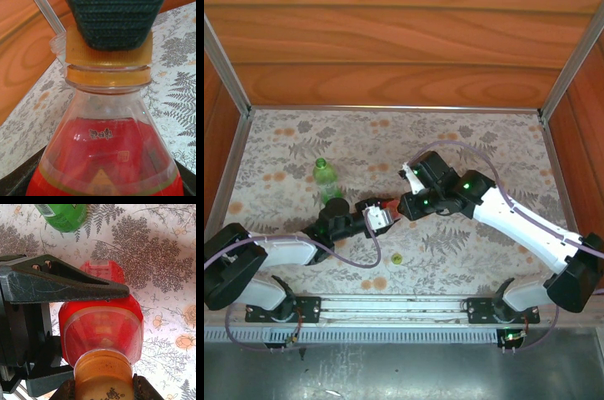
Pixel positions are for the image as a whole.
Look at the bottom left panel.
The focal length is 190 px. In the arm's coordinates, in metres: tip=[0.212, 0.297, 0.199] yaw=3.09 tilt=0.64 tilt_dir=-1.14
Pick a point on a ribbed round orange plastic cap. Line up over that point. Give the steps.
Ribbed round orange plastic cap: at (104, 392)
Spot straight below the gripper: (103, 387)
Error right in the picture ≈ 0.004 m
Error up in the picture ≈ 0.000 m
Picture right, in the arm's axes = (cos(yaw), sin(yaw)) = (cos(3.09), sin(3.09)) = (-0.999, 0.052)
Picture up, in the arm's axes = (-sin(yaw), cos(yaw)) = (-0.052, -0.999)
Move = error right × picture right + error up × picture up = 0.004 × (-0.999, 0.052) + 0.000 × (-0.052, -0.999) = (-0.004, 0.000) m
Goal = tip + move = (0.212, 0.297) + (-0.004, 0.000) = (0.208, 0.297) m
Length of the move = √((-0.004)² + 0.000²) = 0.004 m
Already lined up (within 0.02 m)? 0.004 < 0.02, so yes
